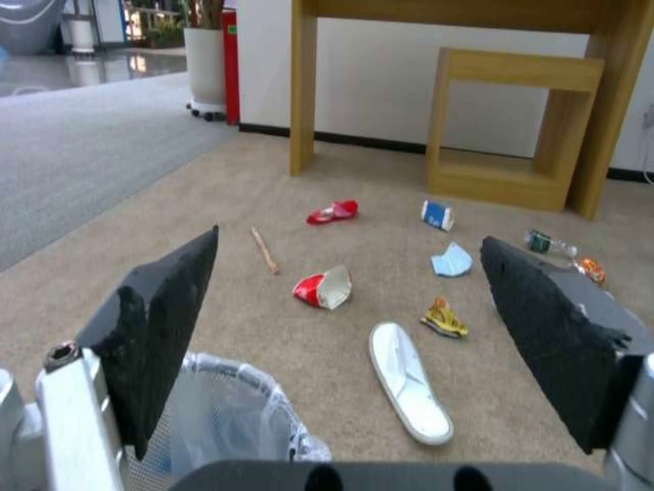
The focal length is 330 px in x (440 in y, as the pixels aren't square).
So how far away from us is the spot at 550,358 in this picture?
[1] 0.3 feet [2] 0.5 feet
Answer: [1] 0.3 feet
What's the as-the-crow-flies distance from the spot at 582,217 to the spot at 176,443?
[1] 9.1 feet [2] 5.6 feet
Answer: [2] 5.6 feet
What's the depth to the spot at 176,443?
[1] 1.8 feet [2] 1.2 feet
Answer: [2] 1.2 feet
